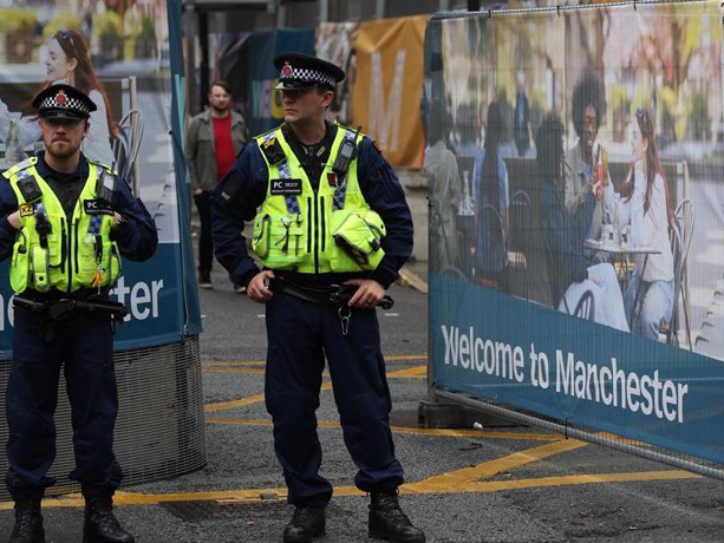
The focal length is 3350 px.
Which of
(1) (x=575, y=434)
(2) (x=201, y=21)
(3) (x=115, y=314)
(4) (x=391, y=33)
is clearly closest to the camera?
(3) (x=115, y=314)

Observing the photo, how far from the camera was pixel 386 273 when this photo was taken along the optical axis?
13.4m

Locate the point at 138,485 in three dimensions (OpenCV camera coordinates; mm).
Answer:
(-1030, 989, 15461)

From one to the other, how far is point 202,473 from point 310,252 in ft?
10.2

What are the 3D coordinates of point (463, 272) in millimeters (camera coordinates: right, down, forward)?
(542, 3, 17890)

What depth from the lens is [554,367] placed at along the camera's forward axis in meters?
16.1

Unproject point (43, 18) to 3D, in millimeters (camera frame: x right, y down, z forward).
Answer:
(-1419, -1128, 14915)

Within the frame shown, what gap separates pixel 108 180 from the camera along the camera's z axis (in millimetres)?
13290

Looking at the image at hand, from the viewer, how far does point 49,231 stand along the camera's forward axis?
42.2 ft

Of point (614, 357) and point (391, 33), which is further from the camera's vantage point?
point (391, 33)

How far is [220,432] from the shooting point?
59.6 ft

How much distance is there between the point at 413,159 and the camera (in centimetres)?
3691

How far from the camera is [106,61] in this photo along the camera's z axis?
15.2 m

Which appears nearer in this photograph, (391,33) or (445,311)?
(445,311)

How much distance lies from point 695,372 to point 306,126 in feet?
6.49

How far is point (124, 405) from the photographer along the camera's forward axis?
15274 mm

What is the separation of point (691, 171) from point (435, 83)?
480 centimetres

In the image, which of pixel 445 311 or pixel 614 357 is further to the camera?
pixel 445 311

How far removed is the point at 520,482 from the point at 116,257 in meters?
3.10

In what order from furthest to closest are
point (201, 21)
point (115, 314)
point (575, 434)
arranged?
point (201, 21) → point (575, 434) → point (115, 314)

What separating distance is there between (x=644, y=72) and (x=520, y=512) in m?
1.98

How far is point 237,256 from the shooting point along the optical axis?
1353cm

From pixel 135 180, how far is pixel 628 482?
2702 mm
